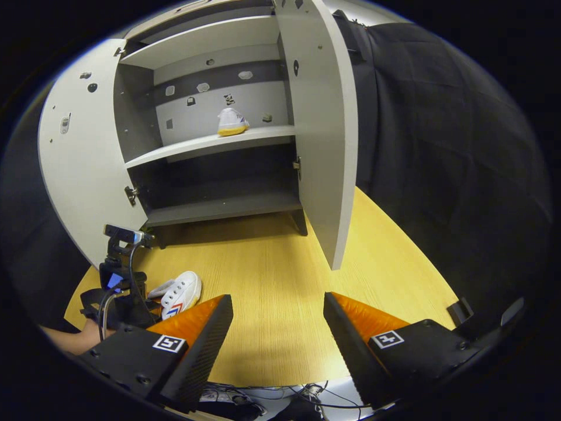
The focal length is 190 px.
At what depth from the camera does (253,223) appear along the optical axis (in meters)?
0.639

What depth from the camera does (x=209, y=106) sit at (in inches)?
21.60

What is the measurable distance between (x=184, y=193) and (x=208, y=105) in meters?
0.386

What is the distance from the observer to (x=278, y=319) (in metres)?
0.316

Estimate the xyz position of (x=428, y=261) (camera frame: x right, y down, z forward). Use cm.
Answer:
(42.5, 16.0, 38.4)

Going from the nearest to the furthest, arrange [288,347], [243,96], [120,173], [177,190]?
[288,347] < [120,173] < [243,96] < [177,190]

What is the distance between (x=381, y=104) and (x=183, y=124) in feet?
3.277

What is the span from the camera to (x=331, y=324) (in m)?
0.111

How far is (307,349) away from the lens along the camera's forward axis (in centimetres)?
24.6

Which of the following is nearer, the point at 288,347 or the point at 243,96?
the point at 288,347

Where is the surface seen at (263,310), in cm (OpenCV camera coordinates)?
(-3.5, 23.9, 33.8)

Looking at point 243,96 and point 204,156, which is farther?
point 204,156

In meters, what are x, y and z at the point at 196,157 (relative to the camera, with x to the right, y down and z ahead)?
(-0.326, -0.238, 0.650)

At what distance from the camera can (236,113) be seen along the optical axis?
1.264ft

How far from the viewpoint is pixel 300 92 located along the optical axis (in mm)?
264

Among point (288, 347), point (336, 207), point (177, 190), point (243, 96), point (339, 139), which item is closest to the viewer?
point (339, 139)

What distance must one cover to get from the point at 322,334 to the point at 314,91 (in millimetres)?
461

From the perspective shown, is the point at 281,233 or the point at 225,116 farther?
the point at 281,233

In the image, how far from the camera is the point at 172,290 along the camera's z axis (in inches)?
12.33

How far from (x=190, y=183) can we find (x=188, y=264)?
387 mm

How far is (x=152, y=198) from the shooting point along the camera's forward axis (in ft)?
1.676

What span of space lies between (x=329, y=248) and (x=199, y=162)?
2.037 ft

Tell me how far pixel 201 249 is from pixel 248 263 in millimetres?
172
